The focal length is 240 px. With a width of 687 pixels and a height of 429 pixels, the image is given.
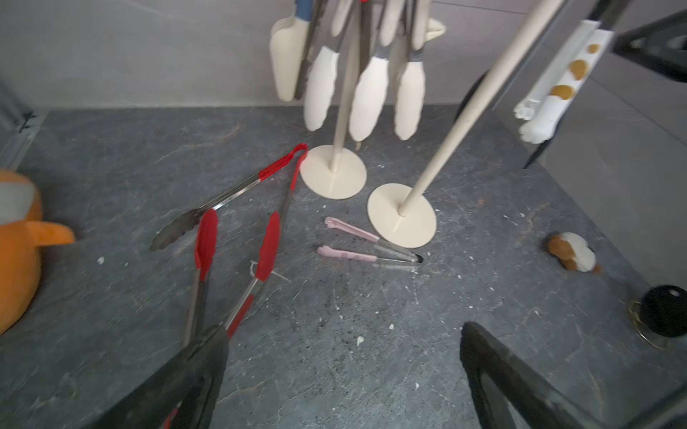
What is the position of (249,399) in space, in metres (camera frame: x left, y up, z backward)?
(0.110, -0.216, -0.285)

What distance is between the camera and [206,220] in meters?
0.372

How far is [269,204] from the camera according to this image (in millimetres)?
435

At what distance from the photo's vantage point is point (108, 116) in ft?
1.571

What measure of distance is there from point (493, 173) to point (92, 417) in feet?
2.575

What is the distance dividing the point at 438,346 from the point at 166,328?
0.373 meters

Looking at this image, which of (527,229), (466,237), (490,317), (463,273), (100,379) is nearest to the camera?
(100,379)

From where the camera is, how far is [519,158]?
0.659 meters

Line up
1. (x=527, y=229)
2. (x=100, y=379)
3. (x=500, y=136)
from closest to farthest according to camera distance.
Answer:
1. (x=100, y=379)
2. (x=527, y=229)
3. (x=500, y=136)

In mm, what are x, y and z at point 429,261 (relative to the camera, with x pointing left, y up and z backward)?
(-155, -95, -431)

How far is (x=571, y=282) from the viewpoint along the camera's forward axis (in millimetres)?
460

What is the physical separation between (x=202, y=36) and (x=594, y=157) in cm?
92.5

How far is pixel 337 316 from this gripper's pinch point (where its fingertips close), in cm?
27.7

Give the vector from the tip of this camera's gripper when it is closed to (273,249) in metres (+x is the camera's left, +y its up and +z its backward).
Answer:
(0.097, -0.008, -0.242)

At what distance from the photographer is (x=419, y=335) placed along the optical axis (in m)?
0.358

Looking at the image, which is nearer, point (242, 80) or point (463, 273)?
point (463, 273)

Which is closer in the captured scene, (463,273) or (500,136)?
(463,273)

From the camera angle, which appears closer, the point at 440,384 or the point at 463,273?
the point at 440,384

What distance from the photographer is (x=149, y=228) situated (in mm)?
374

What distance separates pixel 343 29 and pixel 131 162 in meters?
0.435

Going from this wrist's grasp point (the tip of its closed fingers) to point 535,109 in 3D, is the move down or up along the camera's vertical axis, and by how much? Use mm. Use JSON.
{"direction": "up", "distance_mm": 140}

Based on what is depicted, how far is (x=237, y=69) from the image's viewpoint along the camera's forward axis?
526 mm

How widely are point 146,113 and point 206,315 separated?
1.412 ft

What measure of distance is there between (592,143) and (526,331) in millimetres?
506

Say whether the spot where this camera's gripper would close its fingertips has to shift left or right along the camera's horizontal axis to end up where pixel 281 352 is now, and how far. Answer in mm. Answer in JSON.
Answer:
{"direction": "left", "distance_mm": 81}

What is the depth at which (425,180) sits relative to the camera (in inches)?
15.37

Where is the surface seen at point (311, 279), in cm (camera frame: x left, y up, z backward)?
(4.9, -10.8, -37.6)
